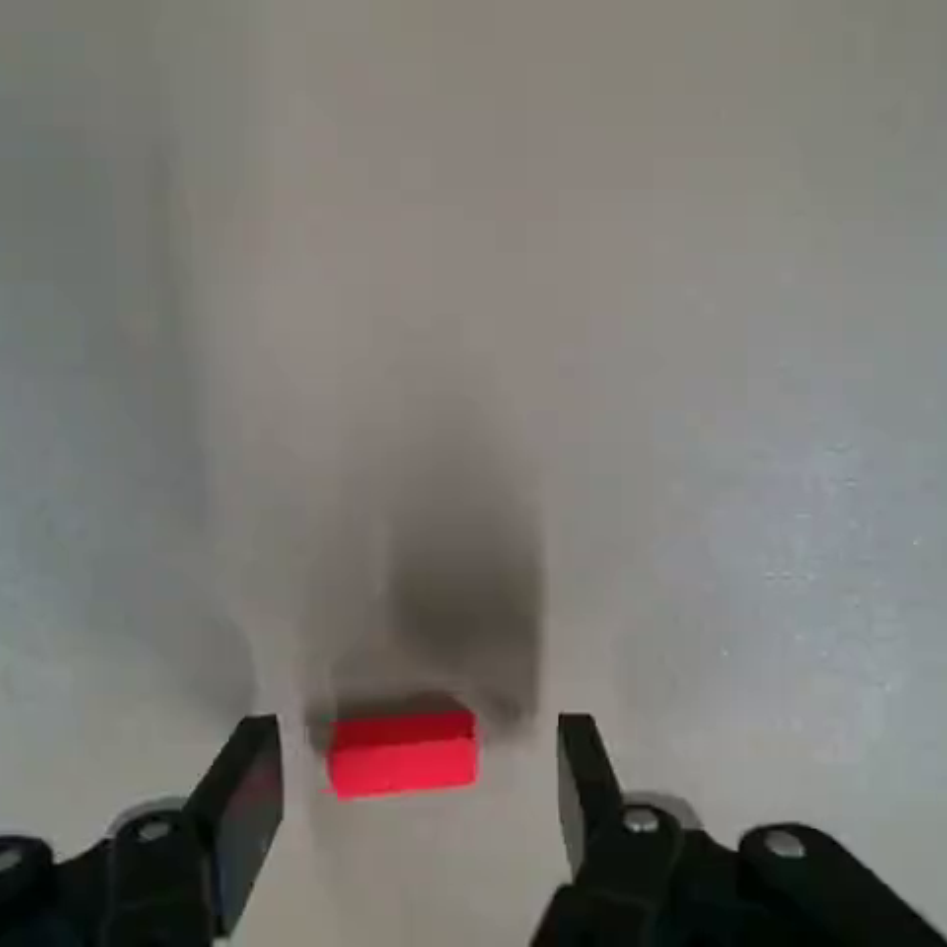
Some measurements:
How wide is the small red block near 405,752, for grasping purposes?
1.6 cm
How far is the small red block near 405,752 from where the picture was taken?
16.0 cm
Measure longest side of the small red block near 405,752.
3.2 cm
